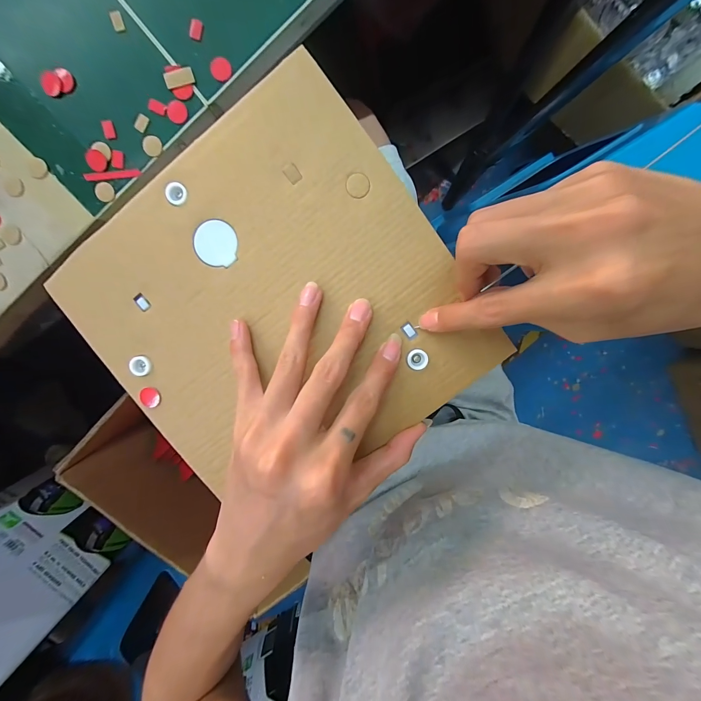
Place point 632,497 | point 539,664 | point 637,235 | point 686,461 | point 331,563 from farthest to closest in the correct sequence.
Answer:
1. point 686,461
2. point 331,563
3. point 632,497
4. point 539,664
5. point 637,235

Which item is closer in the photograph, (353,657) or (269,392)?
(269,392)

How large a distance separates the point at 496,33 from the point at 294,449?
97.0cm

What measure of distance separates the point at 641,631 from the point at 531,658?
0.05 metres

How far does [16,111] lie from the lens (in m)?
0.21

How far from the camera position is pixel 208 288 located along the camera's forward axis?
7.23 inches

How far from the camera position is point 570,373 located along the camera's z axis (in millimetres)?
1081

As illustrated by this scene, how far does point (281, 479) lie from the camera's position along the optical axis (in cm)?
13.2

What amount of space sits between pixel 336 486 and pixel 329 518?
0.03 m

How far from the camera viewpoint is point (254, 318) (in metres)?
0.18

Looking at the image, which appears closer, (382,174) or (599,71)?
(382,174)

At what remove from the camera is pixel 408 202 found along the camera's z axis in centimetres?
17.5

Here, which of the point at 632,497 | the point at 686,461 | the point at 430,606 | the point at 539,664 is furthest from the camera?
the point at 686,461

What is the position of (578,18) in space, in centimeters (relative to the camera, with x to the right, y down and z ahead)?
(43.2, -62.7, 56.2)

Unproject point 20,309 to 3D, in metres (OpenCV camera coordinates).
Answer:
(-0.263, -0.033, 0.237)

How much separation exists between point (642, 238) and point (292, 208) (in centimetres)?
16.2

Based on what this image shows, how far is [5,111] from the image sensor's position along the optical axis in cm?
20.8

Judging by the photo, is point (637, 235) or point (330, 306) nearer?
point (637, 235)

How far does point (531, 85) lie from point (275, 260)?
82.5 centimetres

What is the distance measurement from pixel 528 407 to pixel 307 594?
1.10m

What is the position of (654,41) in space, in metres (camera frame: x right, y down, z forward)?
(0.608, -0.619, 0.595)

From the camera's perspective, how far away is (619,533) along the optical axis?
0.544 ft

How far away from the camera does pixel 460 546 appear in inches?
7.58
